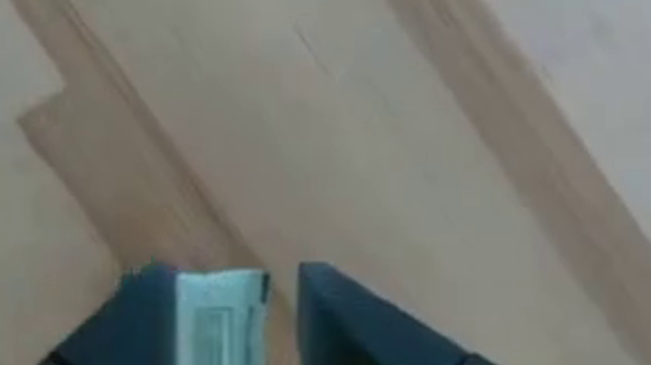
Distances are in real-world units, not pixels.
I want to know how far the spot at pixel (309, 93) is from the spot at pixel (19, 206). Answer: around 6.5 cm
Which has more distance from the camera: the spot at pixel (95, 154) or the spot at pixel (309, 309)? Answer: the spot at pixel (95, 154)
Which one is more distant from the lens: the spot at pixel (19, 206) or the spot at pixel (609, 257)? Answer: the spot at pixel (609, 257)
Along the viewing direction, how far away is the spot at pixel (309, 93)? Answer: around 15.9 cm
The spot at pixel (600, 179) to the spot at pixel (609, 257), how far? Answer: around 1.7 cm
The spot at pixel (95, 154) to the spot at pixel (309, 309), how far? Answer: around 6.5 cm
